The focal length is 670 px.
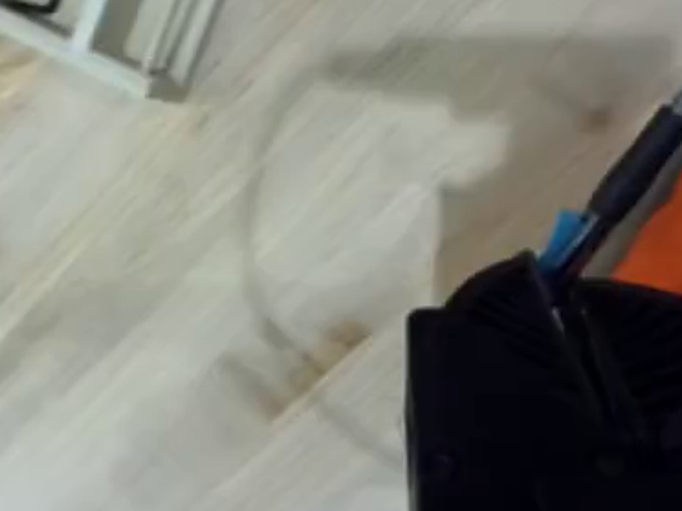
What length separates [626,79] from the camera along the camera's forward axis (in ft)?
1.066

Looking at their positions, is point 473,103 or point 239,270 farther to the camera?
point 239,270

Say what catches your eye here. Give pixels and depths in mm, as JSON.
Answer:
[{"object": "black pen", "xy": [644, 156], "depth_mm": 184}]

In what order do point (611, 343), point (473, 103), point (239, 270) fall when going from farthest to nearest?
1. point (239, 270)
2. point (473, 103)
3. point (611, 343)

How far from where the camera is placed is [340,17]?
0.349 meters

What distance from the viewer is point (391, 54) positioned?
34.6 centimetres

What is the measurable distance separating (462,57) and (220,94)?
0.131 meters

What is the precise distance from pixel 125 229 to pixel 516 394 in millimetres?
301

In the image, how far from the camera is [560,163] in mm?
336

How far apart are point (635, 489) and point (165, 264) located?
0.317 meters

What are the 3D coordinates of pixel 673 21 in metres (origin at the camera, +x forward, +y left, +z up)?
(0.318, -0.165, 0.117)

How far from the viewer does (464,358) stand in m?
0.138

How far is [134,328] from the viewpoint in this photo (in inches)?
15.28

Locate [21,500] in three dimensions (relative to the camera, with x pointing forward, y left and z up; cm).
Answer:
(41.1, 18.7, -14.4)

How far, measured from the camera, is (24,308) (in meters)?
0.399

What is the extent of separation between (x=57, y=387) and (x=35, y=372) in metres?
0.015

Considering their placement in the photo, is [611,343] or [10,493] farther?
[10,493]

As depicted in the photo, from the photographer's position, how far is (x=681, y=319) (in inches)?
5.92
